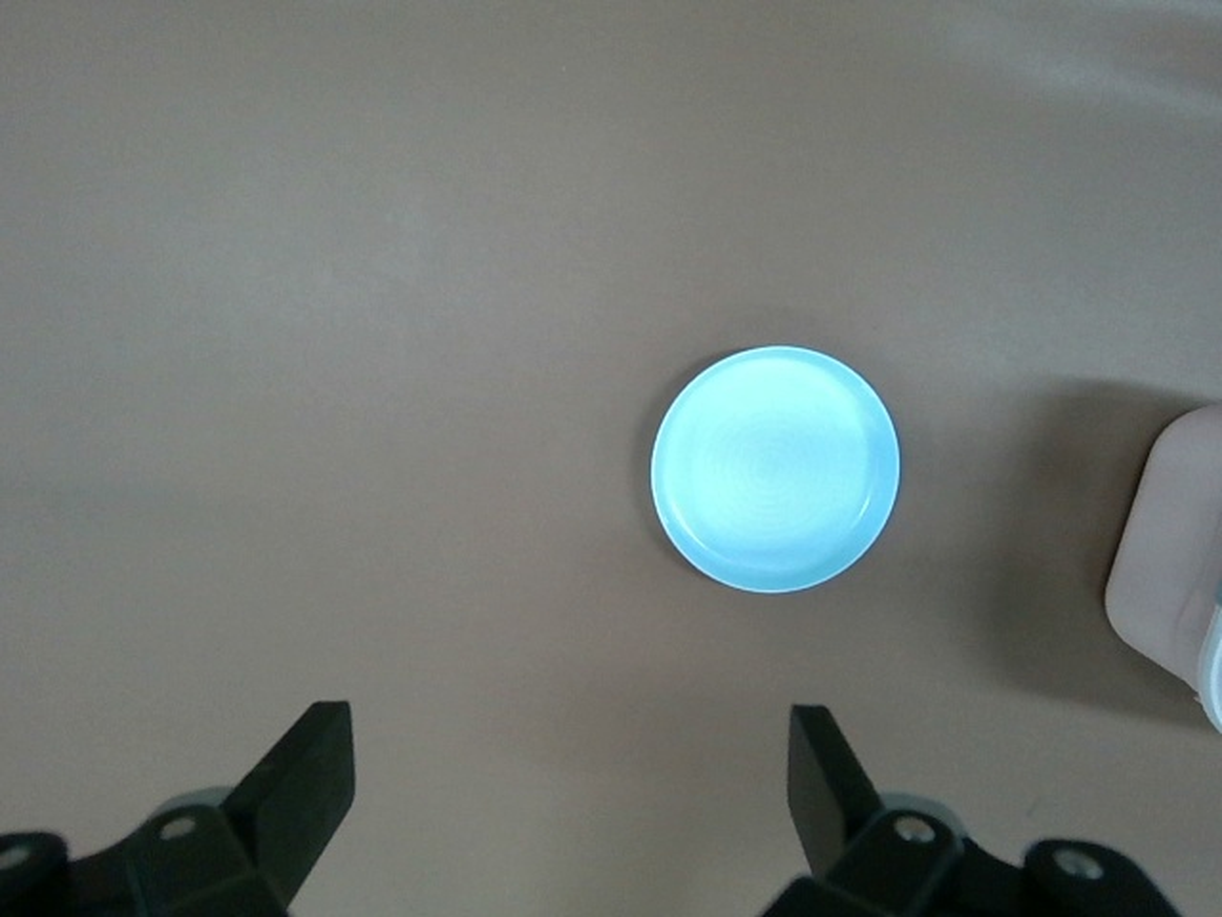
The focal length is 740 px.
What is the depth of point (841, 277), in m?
0.547
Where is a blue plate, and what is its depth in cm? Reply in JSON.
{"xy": [774, 449], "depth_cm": 56.0}
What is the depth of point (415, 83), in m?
0.524
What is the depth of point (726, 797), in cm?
60.7
